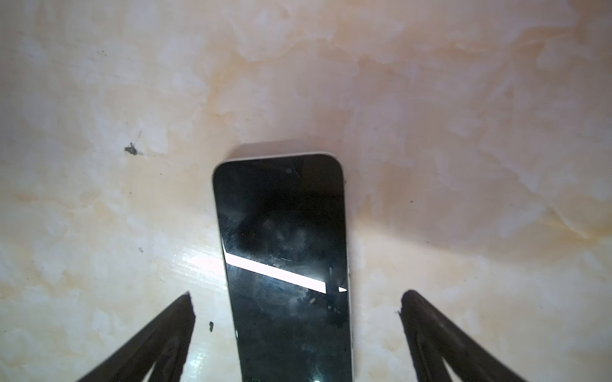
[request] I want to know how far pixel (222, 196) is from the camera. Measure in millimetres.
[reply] Around 118 millimetres.
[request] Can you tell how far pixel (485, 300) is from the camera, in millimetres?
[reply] I'd estimate 121 millimetres.
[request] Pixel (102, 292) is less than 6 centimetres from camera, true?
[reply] No
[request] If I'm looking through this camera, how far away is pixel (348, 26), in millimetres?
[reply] It's 105 millimetres away.
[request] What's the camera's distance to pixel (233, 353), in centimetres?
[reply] Depth: 14.4 centimetres.
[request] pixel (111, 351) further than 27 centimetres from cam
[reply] No
